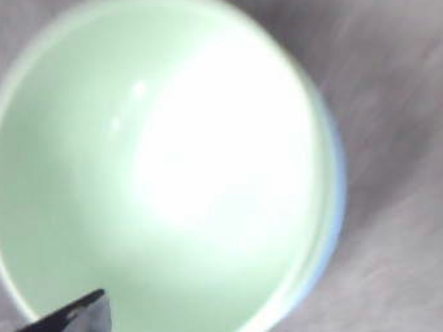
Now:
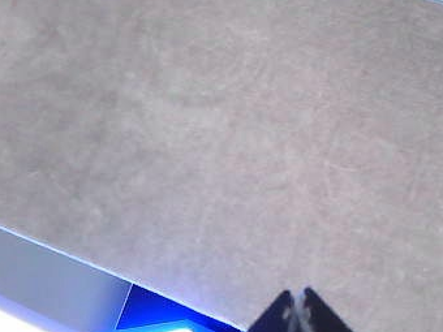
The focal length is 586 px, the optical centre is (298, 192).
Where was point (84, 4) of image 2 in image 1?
hidden
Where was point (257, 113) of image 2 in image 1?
hidden
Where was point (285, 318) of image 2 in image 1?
on the gripper
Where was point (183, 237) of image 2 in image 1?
out of view
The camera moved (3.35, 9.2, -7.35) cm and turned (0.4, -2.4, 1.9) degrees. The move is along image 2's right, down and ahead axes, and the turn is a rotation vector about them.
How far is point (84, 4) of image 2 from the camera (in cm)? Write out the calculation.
Same point in image 1: hidden, so can't triangulate
Depth by eye ~ 39.3 cm
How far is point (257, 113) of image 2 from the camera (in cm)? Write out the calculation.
Same point in image 1: hidden, so can't triangulate
Depth by eye ~ 36.4 cm
